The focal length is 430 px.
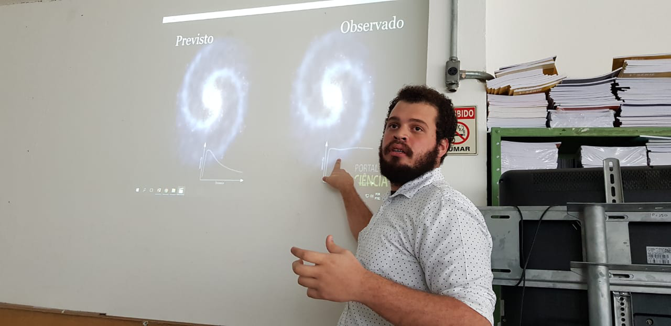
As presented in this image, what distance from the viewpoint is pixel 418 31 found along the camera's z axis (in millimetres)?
1754

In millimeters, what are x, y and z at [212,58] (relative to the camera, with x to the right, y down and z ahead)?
(-582, -495, 2018)

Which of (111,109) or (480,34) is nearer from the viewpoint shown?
(480,34)

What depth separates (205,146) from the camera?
6.30ft

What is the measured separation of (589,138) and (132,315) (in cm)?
190

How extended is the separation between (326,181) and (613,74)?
1058 mm

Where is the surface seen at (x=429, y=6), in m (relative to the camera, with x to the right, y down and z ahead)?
(0.38, -0.63, 1.73)

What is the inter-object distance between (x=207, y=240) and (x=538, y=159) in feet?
4.35

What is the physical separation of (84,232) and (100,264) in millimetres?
188

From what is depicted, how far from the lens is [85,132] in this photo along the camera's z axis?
2.14 m

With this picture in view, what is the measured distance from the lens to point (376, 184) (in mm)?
1654

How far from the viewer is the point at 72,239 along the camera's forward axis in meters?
2.01

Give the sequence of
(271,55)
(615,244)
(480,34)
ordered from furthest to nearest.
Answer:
(271,55), (480,34), (615,244)

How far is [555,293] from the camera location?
1.17m

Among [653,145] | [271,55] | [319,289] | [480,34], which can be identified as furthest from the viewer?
[271,55]

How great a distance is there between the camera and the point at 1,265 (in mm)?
2119

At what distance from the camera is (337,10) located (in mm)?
1890

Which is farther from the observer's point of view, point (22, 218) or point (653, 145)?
point (22, 218)

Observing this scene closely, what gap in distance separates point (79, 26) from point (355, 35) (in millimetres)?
1566

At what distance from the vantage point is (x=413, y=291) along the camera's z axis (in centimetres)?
86

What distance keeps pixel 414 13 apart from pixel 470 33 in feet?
0.93

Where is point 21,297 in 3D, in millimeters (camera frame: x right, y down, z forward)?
(-1493, 640, 2027)

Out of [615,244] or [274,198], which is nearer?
[615,244]
